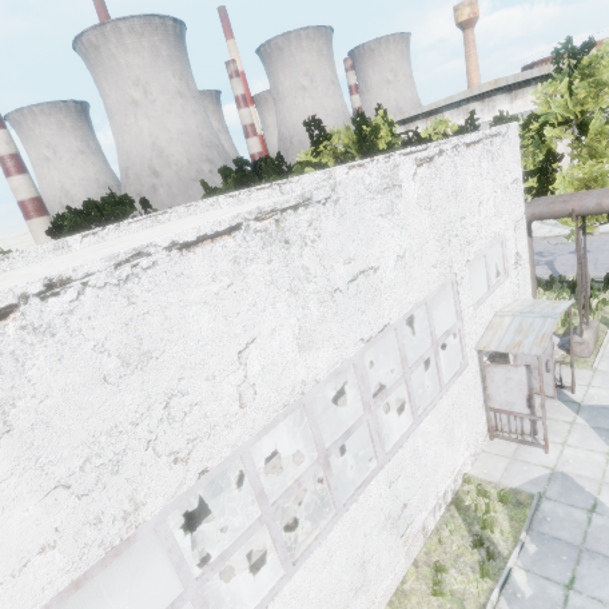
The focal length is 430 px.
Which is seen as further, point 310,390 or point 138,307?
point 310,390

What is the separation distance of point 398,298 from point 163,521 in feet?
17.9

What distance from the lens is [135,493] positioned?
460 cm

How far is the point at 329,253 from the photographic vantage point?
673 centimetres

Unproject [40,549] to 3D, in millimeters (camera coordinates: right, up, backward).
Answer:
(-2437, -2277, -3974)

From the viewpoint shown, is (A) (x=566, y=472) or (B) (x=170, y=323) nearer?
(B) (x=170, y=323)

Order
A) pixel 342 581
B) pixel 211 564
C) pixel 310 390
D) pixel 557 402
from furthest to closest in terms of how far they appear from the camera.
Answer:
pixel 557 402 > pixel 342 581 > pixel 310 390 > pixel 211 564

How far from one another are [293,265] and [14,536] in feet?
14.0

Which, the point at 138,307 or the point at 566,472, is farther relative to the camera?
the point at 566,472

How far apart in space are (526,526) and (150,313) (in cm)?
896

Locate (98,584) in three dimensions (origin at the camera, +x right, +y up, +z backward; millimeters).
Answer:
(-5135, -7001, -10617)

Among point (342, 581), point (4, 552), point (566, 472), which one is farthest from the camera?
point (566, 472)

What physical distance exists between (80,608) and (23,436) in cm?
909

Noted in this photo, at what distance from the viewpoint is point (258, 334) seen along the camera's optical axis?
5.76 meters

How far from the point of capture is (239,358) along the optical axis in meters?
5.54

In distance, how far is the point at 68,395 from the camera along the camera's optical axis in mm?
4126

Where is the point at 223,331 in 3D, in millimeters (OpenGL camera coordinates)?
(-997, -350, -5362)

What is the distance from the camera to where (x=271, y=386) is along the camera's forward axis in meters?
5.95

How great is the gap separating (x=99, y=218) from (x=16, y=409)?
97.4ft

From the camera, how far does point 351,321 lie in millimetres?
7190

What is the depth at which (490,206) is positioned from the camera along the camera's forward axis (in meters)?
11.3

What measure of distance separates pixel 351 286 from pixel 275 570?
474cm

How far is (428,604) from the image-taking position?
8011 mm
